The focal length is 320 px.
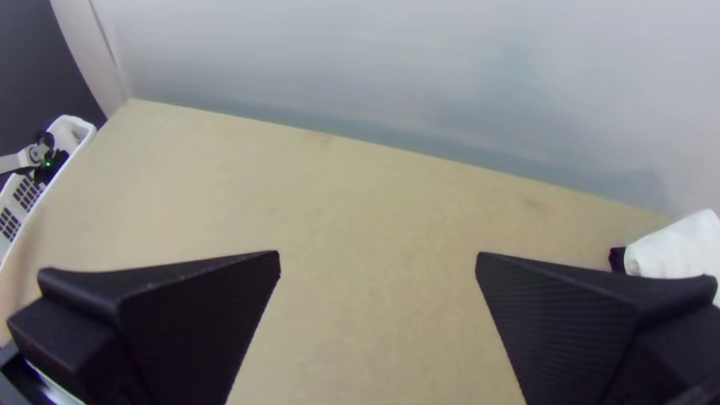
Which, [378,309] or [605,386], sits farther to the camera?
[378,309]

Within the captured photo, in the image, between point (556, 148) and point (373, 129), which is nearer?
point (556, 148)

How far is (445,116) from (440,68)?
89 mm

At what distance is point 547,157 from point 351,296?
1.313ft

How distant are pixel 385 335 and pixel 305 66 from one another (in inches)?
18.20

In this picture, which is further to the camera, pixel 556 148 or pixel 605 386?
pixel 556 148

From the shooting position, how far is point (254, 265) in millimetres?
92

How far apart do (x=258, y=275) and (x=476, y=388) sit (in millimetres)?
253

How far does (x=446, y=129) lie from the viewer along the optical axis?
0.527 m

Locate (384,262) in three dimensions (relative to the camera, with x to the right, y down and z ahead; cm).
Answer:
(2.6, 6.4, 33.7)

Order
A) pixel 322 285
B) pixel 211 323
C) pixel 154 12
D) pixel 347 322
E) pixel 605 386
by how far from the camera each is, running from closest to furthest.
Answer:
pixel 605 386
pixel 211 323
pixel 347 322
pixel 322 285
pixel 154 12

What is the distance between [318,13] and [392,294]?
0.421 m

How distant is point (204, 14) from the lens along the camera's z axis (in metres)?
0.518

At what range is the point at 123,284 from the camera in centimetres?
5.0

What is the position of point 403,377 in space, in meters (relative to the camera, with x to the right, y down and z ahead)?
(0.037, 0.162, 0.264)

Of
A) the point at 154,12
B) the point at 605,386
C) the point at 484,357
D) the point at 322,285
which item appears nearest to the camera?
the point at 605,386

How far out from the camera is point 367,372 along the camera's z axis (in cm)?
27.1

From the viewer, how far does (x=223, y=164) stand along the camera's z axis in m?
0.451

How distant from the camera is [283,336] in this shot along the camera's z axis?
29.8 centimetres

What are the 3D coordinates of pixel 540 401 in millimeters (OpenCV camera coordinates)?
(46, 54, 63)

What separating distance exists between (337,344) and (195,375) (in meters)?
0.249

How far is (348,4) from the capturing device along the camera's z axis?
412mm

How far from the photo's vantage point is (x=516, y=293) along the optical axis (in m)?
0.081
